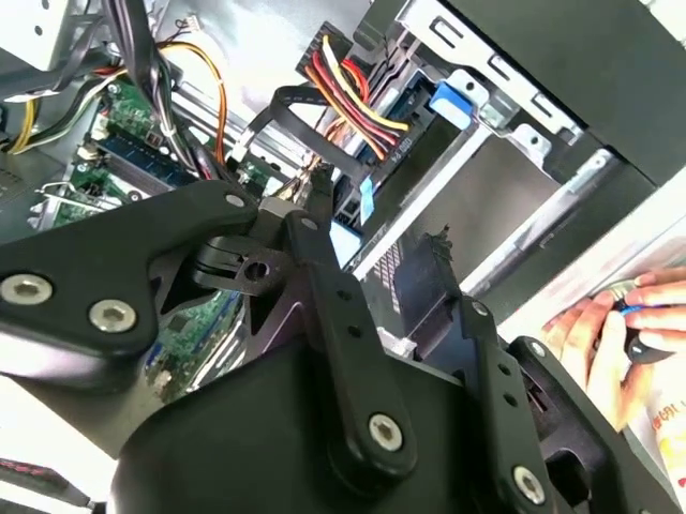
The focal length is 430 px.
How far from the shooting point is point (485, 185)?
10.80 inches

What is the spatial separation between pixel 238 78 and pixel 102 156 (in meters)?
0.117

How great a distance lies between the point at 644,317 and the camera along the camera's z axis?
0.356 metres

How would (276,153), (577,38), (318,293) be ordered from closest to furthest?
(318,293), (577,38), (276,153)

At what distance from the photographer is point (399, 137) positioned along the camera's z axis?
0.171m

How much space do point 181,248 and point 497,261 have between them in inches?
5.77

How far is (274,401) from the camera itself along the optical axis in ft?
0.221

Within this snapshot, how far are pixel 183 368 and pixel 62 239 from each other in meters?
0.395

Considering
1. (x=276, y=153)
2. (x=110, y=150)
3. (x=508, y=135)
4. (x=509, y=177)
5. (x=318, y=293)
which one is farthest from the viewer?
(x=276, y=153)

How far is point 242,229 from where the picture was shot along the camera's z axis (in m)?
0.105

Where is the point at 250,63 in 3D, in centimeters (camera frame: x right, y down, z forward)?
(-6.5, -13.8, 30.5)

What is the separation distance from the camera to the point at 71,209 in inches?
13.76

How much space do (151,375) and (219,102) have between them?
27.1cm

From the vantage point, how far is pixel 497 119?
0.172 m

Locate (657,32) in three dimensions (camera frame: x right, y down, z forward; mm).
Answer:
(104, -73, 139)

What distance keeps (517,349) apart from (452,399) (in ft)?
0.132

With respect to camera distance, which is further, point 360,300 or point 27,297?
point 360,300

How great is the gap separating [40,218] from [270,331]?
319 mm

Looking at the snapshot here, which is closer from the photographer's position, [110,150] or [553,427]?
[553,427]

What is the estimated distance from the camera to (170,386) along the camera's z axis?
419 mm

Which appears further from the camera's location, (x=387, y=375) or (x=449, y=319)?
(x=449, y=319)

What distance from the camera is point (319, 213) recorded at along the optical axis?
5.05 inches

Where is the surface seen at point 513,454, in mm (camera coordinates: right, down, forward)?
(28, 33, 69)
